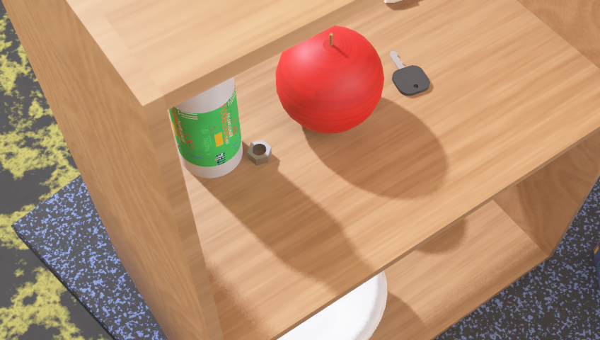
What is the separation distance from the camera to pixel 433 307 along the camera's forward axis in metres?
0.779

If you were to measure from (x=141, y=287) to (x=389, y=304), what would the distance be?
256mm

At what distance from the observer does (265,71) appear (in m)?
0.611

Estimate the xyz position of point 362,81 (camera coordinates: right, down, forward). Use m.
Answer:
(0.044, -0.063, 0.523)

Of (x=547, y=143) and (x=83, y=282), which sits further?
(x=83, y=282)

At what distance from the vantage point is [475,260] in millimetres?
809

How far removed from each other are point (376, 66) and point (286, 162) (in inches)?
3.88

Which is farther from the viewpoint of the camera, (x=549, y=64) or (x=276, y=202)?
(x=549, y=64)

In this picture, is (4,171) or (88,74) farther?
(4,171)

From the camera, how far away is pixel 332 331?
2.494ft

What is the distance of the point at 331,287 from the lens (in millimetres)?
502

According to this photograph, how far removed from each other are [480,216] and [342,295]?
0.381 m

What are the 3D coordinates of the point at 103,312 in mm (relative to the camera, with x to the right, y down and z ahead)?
(-208, 150, 787)

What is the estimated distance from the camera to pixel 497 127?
57.7 centimetres

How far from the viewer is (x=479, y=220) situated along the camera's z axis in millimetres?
837

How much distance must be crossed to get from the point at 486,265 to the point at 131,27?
0.617 m

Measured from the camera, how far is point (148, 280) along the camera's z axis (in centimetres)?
60.6

